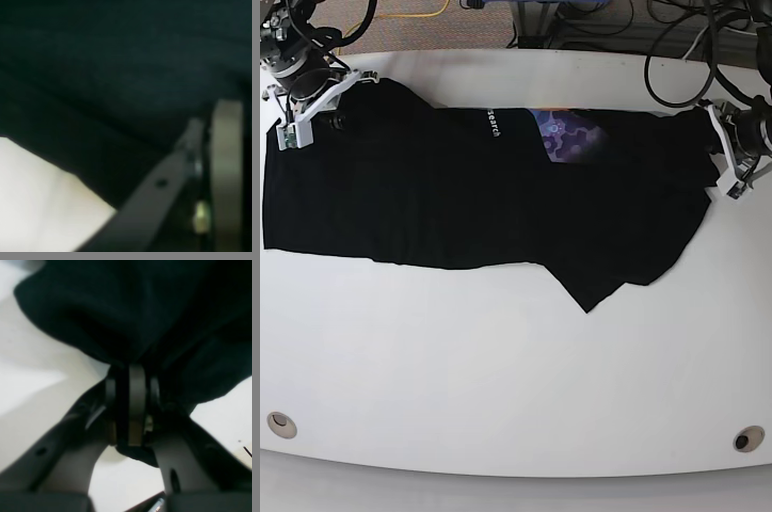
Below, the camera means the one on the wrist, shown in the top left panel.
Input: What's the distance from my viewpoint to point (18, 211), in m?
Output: 0.208
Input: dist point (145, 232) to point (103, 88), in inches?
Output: 3.7
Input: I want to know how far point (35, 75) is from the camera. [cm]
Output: 16.9
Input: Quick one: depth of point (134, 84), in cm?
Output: 15.1
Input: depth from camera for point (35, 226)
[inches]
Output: 8.1
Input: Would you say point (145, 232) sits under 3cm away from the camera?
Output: No
